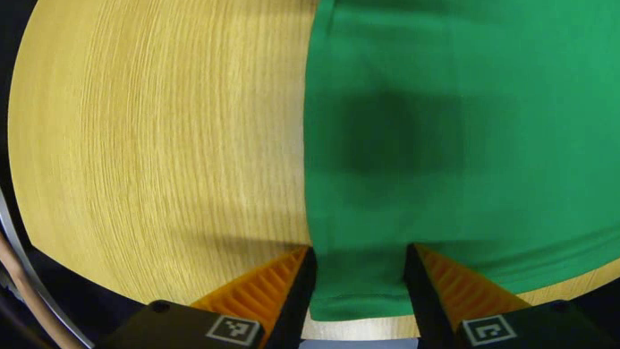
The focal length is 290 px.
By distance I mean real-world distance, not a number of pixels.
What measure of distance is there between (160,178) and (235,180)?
0.057 metres

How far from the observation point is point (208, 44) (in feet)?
0.487

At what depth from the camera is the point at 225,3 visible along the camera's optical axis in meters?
0.141

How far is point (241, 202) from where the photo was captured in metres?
0.166

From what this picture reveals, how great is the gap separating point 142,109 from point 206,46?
6.5 cm

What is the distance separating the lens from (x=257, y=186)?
0.162 m

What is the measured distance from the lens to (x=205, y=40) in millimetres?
148

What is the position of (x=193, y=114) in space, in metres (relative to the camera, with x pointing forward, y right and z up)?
(0.159, -0.071, 0.037)

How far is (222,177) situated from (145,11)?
149mm

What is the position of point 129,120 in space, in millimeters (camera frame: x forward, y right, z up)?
(169, -129, 36)

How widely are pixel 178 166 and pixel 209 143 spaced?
30 millimetres

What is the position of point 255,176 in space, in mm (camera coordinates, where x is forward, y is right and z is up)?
(161, -31, -2)

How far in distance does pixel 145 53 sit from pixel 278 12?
99mm

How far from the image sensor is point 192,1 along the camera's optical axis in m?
0.144

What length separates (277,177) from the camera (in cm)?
15.9

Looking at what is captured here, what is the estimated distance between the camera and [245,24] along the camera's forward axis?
0.468ft

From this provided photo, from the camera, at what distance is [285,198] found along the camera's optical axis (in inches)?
6.35
